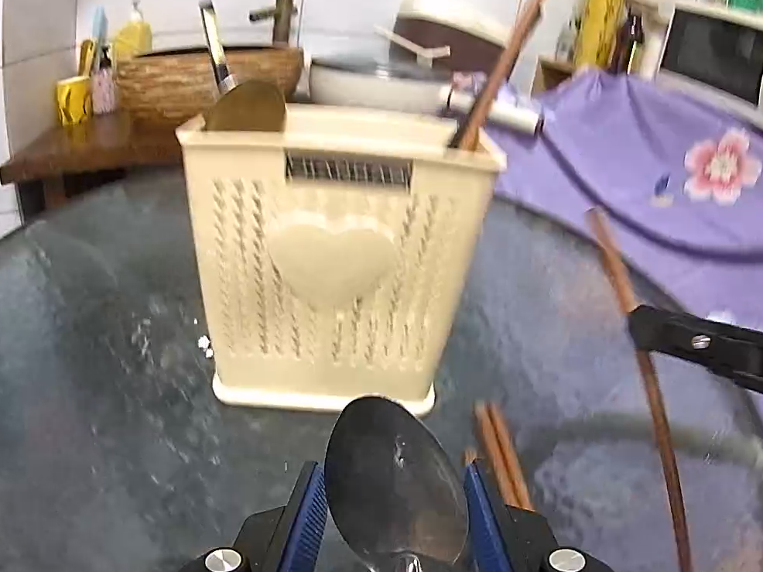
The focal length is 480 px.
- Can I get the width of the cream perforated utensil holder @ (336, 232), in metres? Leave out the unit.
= 0.130
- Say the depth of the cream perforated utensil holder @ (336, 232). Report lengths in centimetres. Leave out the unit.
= 20.4
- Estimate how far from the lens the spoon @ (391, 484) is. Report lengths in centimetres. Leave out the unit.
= 12.7
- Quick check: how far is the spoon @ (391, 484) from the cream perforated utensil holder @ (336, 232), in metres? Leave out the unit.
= 0.119
